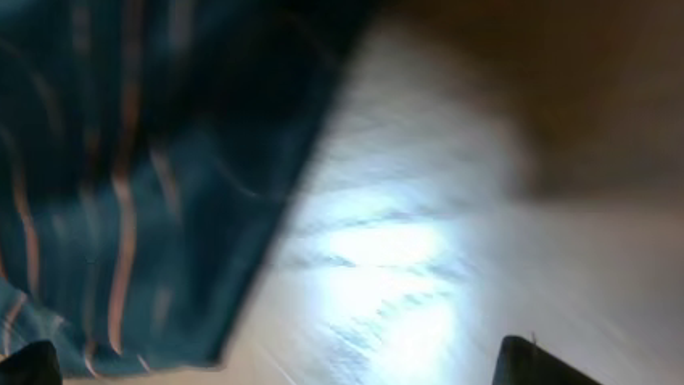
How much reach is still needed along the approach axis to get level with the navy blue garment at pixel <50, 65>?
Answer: Looks like 2.9 inches.
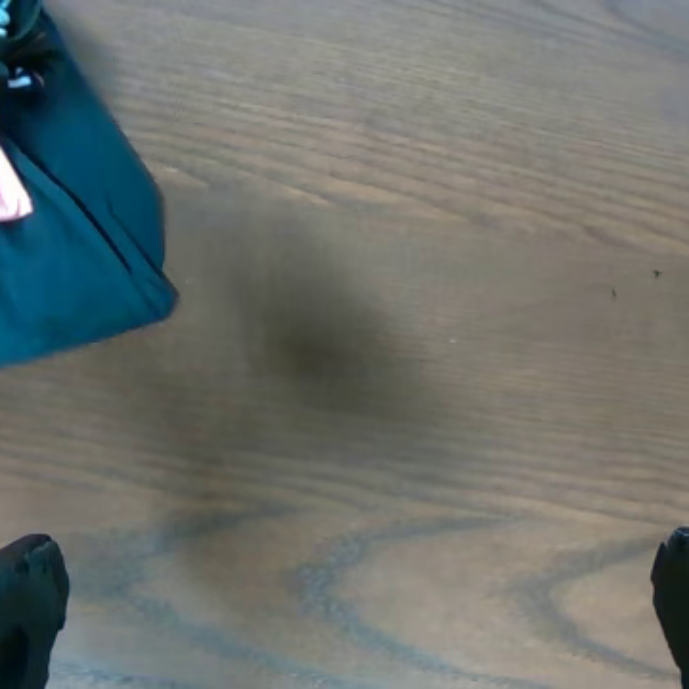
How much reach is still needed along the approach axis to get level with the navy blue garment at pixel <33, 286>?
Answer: Looks like 7.4 inches.
